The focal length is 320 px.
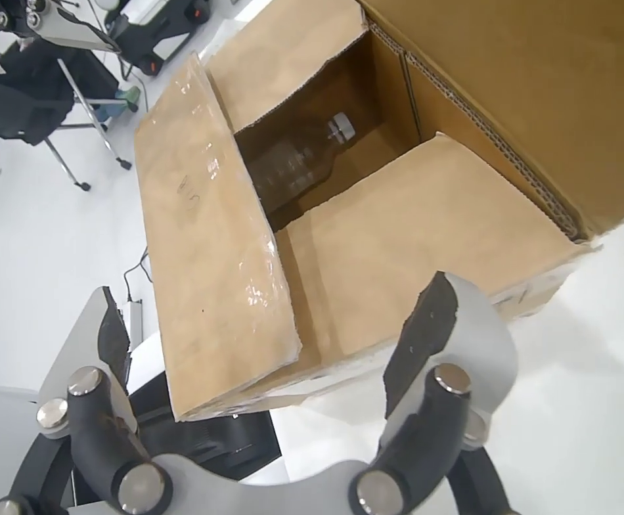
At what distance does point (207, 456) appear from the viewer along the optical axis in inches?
26.38

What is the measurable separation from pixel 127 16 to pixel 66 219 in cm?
127.5

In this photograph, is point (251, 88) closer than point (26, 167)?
Yes

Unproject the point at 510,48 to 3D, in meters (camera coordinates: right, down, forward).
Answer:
(0.080, -0.084, 0.136)

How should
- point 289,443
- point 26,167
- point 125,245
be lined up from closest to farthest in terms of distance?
point 289,443, point 125,245, point 26,167

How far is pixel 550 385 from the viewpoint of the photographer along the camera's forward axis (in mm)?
245

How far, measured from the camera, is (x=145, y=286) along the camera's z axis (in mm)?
1380

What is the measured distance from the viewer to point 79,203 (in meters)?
1.905

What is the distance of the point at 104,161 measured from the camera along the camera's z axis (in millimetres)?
1910

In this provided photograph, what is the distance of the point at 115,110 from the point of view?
1935 mm

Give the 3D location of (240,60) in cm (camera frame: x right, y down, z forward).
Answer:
(-6.2, -16.7, 27.0)

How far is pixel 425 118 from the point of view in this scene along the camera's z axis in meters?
0.221

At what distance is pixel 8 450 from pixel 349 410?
479 millimetres

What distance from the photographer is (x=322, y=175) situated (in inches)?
15.35

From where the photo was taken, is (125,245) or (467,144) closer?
(467,144)

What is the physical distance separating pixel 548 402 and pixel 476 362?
0.749ft

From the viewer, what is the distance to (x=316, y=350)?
0.165 meters

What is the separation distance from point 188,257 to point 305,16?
204 millimetres

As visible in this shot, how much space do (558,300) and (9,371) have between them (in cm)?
270.1

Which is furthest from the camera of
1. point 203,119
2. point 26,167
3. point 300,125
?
point 26,167

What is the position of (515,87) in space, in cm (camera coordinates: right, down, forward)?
(8.3, -6.9, 13.9)

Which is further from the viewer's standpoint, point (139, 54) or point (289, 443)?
point (139, 54)

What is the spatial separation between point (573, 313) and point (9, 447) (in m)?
0.675
